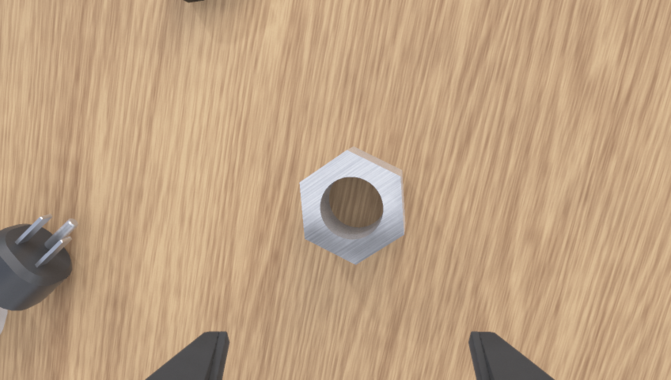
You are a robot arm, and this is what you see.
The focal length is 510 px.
Looking through the camera, pixel (136, 21) is about 216 mm away.
The real-world distance between the plug located at (32, 262) and pixel (165, 374) is approximately 130 mm.
Comparing the plug located at (32, 262) and pixel (165, 374), the more distant object is the plug located at (32, 262).
A straight line from the nut located at (343, 233) to pixel (107, 222) would be 112 mm long.
The camera is separated from the nut located at (343, 233) by 201 mm.
The real-world distance between pixel (223, 90) and pixel (631, 138) is approximately 163 mm.
